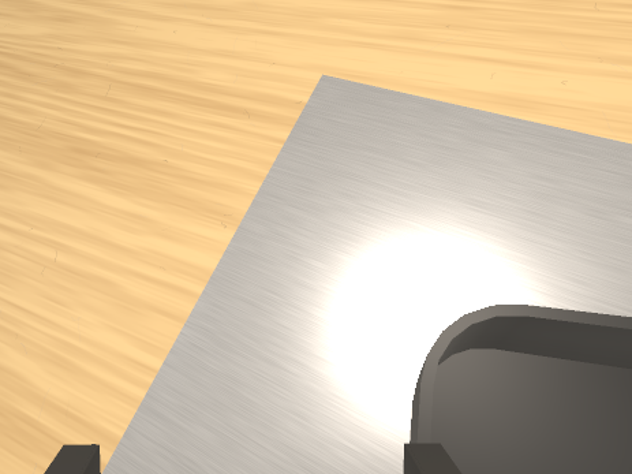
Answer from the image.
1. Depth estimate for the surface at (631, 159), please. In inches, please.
11.3in.
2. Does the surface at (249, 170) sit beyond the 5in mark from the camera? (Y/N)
Y.
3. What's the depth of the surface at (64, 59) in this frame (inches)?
15.2in.
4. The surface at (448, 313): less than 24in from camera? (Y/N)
Y.
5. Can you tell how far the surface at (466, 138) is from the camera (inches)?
12.0in.
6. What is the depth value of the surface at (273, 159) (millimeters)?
317mm.
